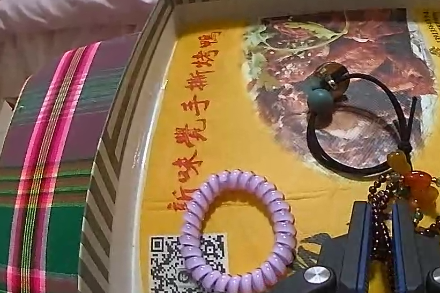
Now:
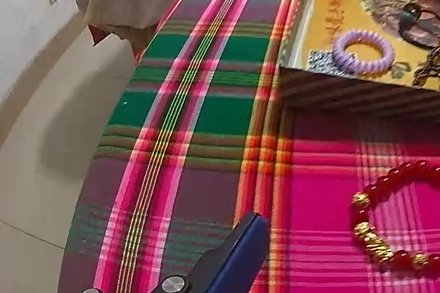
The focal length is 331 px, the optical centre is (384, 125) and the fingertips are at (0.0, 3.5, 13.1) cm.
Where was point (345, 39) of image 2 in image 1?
[203, 201]
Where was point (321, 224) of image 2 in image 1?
out of view
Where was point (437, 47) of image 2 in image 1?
[385, 167]
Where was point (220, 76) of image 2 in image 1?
out of view
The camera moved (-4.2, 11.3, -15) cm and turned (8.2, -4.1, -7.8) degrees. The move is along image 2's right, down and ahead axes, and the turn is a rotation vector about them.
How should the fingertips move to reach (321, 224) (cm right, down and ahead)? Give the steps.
In image 1: out of view, so can't triangulate
Depth by eye: about 16.6 cm
Right of the camera: about -3.3 cm
Down from the camera: about 5.2 cm
Offset = (right, down, depth) - fingertips = (-3.3, 5.2, 16.6) - (0.0, 3.5, 13.1) = (-3.3, 1.7, 3.5) cm
If I closed now, would that point be between the fingertips? no
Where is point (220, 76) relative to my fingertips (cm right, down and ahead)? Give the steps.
In image 1: out of view, so can't triangulate
Depth by eye: about 22.3 cm
Right of the camera: about -12.3 cm
Down from the camera: about -3.6 cm
Offset = (right, down, depth) - fingertips = (-12.3, -3.6, 22.3) - (0.0, 3.5, 13.1) = (-12.3, -7.1, 9.2) cm
If I closed now, would that point be between the fingertips? no
